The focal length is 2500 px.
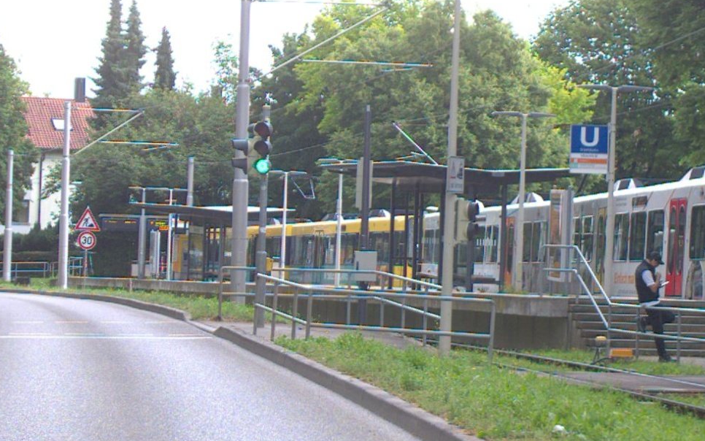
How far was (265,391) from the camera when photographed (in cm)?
2246

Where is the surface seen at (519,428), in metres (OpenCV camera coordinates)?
(1.06, 1.31, 15.91)

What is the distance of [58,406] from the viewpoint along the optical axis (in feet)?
66.8

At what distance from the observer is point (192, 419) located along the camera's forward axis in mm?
19019

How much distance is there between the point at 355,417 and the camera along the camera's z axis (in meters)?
19.5

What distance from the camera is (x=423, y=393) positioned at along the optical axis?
19986mm

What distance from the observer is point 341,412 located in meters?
20.0

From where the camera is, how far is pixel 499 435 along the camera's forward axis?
16114 mm

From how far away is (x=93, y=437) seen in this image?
17.4m

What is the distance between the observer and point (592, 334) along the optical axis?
4473 cm
